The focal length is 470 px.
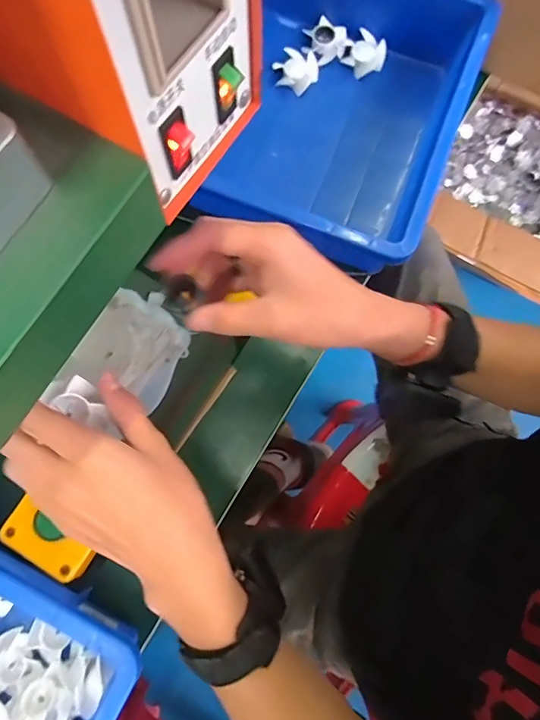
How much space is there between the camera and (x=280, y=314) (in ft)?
0.928

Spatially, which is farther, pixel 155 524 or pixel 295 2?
pixel 295 2

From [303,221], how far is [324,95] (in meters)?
0.207

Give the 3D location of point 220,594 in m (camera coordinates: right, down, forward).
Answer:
(-0.029, 0.138, 0.274)

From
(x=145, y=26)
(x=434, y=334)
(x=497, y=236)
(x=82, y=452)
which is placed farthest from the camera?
(x=497, y=236)

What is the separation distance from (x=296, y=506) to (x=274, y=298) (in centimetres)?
62.1

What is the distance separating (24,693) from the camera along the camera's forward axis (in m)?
0.352

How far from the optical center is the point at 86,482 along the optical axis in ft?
0.839

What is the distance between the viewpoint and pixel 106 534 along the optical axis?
0.268 meters

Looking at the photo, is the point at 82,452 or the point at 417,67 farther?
the point at 417,67

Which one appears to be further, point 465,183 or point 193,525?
point 465,183

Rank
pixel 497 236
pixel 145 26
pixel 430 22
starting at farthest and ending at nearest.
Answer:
pixel 497 236
pixel 430 22
pixel 145 26

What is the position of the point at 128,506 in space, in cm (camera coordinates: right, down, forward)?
(-7.9, 8.2, 26.0)

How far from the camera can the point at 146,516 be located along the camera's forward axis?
0.262 metres

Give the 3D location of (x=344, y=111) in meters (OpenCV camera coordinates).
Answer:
(0.081, -0.269, 0.504)

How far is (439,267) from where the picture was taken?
0.574m

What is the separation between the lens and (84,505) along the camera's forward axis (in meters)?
0.260

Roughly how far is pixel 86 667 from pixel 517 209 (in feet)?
4.294

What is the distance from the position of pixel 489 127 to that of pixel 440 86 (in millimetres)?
848

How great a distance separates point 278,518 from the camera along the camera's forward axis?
85.3 cm

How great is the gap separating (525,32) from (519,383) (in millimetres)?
368

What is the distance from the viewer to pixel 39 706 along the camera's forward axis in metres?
0.342

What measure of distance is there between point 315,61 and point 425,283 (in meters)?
0.277
